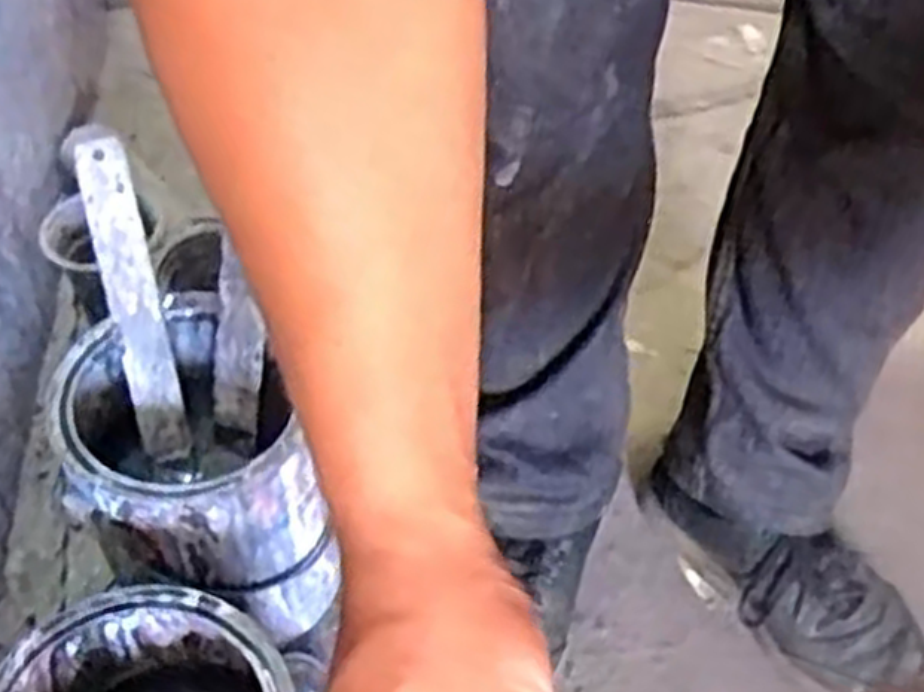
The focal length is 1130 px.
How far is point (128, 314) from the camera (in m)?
0.699
